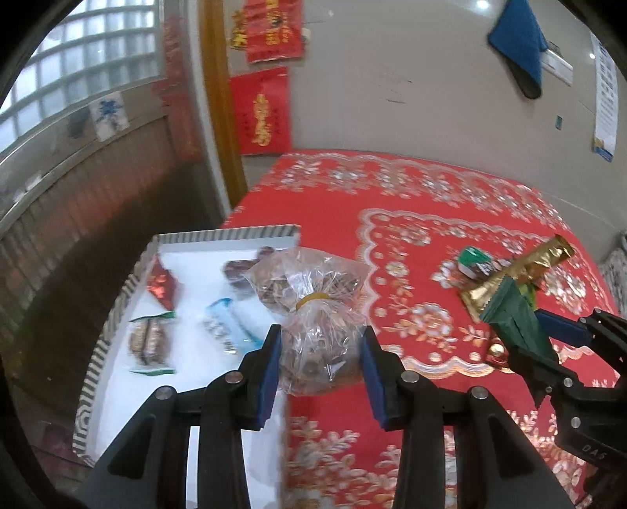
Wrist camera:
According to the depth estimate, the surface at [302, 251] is 14.3 centimetres from the camera.
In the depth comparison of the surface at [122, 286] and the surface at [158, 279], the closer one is the surface at [158, 279].
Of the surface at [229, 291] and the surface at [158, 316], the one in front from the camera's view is the surface at [158, 316].
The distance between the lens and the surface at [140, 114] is 30.5 centimetres.
